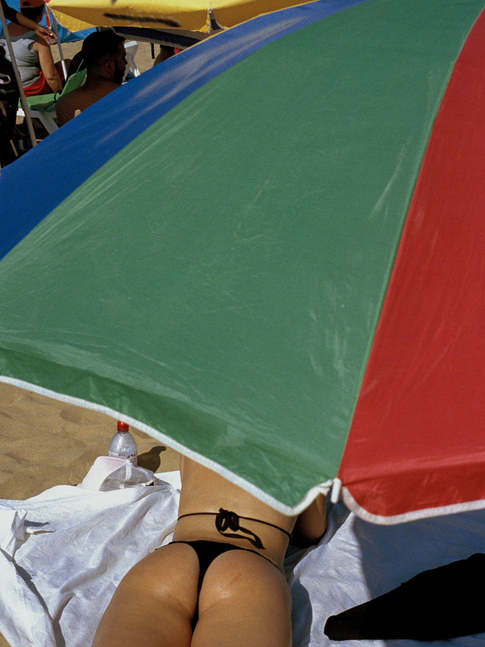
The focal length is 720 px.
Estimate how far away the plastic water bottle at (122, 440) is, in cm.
337.7
